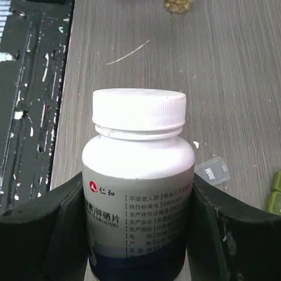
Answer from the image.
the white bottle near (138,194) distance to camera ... 9 cm.
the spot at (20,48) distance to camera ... 36 cm.
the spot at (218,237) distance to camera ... 7 cm.
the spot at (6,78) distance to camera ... 34 cm.
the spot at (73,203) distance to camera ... 10 cm.
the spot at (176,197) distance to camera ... 9 cm.
